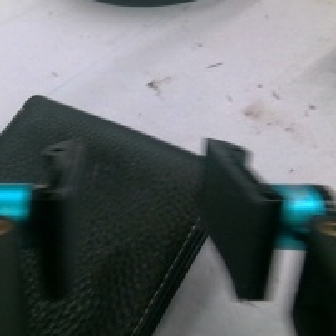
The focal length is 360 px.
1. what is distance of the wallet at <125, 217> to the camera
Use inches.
4.7 inches
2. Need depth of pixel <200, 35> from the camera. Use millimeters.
213 millimeters
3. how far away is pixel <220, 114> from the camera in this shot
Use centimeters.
17.3 centimeters
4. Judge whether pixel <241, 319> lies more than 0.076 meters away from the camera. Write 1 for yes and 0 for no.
1
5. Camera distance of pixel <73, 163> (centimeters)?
9.1 centimeters
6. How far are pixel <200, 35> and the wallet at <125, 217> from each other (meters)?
0.136 meters
